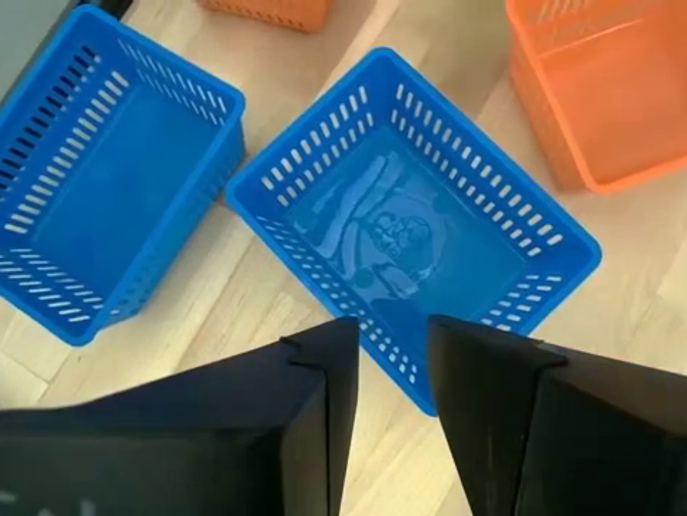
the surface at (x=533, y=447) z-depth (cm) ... 6.1
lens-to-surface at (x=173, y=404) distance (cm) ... 4.5
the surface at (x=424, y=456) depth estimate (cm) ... 26.5
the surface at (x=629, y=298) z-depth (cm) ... 26.8
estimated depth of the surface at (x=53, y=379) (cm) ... 28.9
